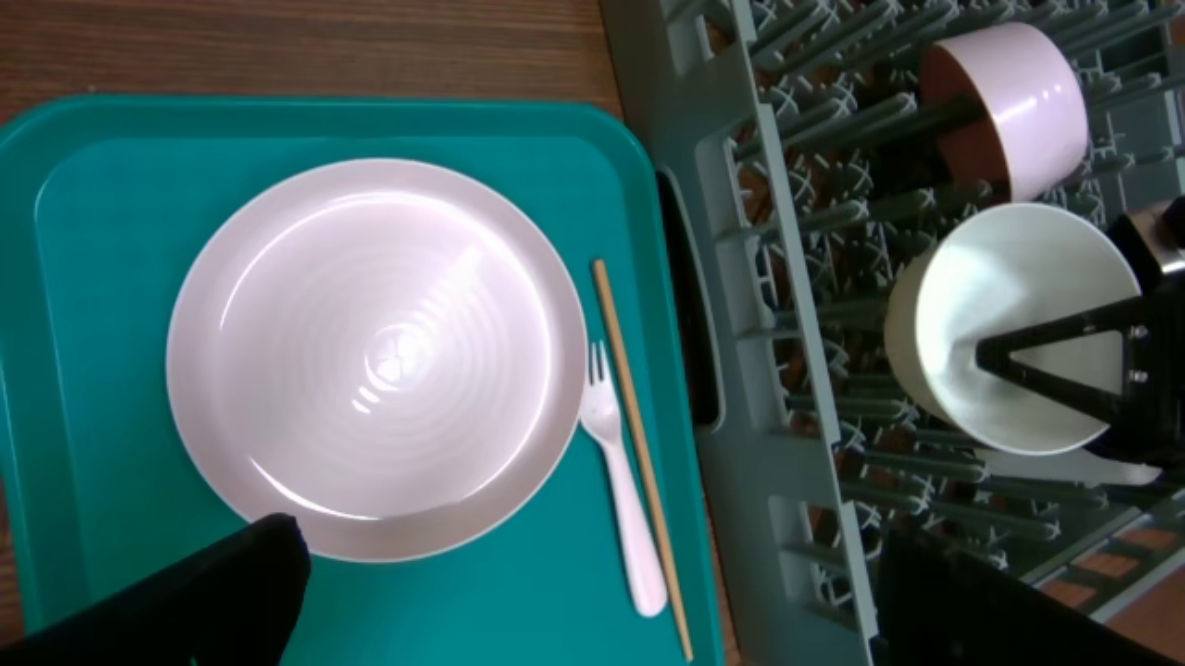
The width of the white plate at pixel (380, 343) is eighteen centimetres.
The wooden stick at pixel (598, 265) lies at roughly thirty-four centimetres from the camera.
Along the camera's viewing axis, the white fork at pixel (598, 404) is thirty-three centimetres out.
